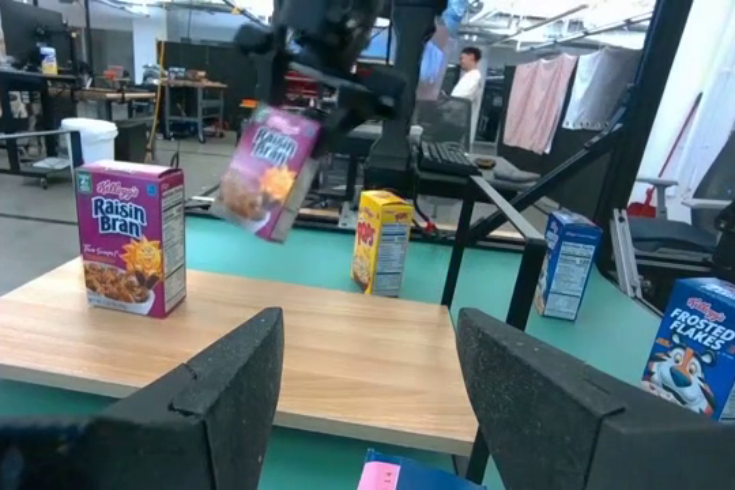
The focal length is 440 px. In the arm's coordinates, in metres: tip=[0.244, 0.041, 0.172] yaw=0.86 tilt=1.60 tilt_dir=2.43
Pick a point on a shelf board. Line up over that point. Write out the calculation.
Shelf board: pixel (300, 355)
Spot straight below the gripper: below the picture
Error right in the picture ~ -0.023 m
Error up in the picture ~ 0.197 m
Picture right, in the arm's axes = (cos(yaw), sin(yaw)) = (cos(0.86), sin(0.86)) = (0.652, 0.758)
Picture up, in the arm's axes = (-sin(yaw), cos(yaw)) = (-0.758, 0.652)
Move = error right * picture right + error up * picture up = -0.023 * (0.652, 0.758) + 0.197 * (-0.758, 0.652) = (-0.164, 0.111) m
New position = tip + move = (0.244, 0.041) + (-0.164, 0.111) = (0.080, 0.152) m
Length of the move = sqrt((-0.164)**2 + 0.111**2) = 0.198 m
Lined up already (within 0.02 m)? 0.198 >= 0.02, so no
